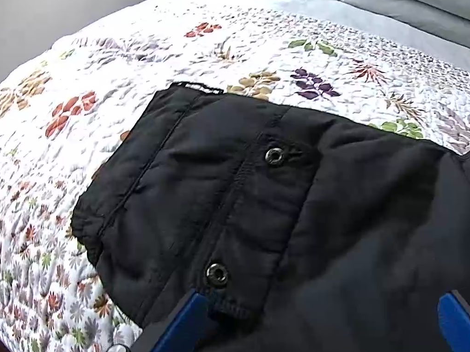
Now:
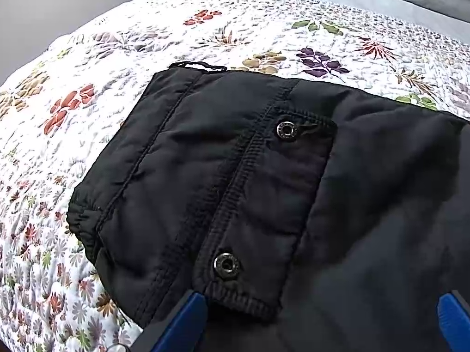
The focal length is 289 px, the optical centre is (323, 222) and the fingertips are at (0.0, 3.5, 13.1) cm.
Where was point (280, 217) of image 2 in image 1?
[266, 235]
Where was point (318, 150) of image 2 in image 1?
[302, 176]
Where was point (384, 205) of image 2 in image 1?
[362, 227]
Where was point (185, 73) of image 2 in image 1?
[184, 93]
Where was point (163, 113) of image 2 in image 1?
[163, 132]
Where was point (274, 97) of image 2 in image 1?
[265, 124]
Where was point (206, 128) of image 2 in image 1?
[202, 150]
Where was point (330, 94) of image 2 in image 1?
[317, 123]
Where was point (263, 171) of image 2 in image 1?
[252, 192]
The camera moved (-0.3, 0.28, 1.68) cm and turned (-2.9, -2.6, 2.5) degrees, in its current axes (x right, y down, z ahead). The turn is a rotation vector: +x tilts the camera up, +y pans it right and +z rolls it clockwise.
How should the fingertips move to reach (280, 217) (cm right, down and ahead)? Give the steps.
Same point in image 1: (266, 235)
Lens distortion: small
Corrected for the turn = (266, 235) rotated by (2.9, 2.6, -2.5) degrees = (280, 222)
Disparity in y = 222 - 217 = 5 px, too small to triangulate
Estimated depth ~ 14.9 cm
Right of the camera = (x - centre x) * depth / focal length = (280 - 323) * 14.9 / 289 = -2.2 cm
Down from the camera = (y - centre y) * depth / focal length = (217 - 222) * 14.9 / 289 = -0.3 cm
From the fingertips = (right, down, depth) - fingertips = (-2.2, -0.3, 14.9) - (0.0, 3.5, 13.1) = (-2.2, -3.8, 1.8) cm
Between the fingers? no
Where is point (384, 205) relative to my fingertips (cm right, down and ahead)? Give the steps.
Same point in image 1: (362, 227)
Lens distortion: small
Corrected for the turn = (362, 227) rotated by (2.9, 2.6, -2.5) degrees = (375, 210)
Disparity in x = 375 - 384 = -9 px, too small to triangulate
Estimated depth ~ 17.0 cm
Right of the camera = (x - centre x) * depth / focal length = (384 - 323) * 17.0 / 289 = 3.6 cm
Down from the camera = (y - centre y) * depth / focal length = (205 - 222) * 17.0 / 289 = -1.0 cm
From the fingertips = (right, down, depth) - fingertips = (3.6, -1.0, 17.0) - (0.0, 3.5, 13.1) = (3.6, -4.5, 3.9) cm
Between the fingers? no
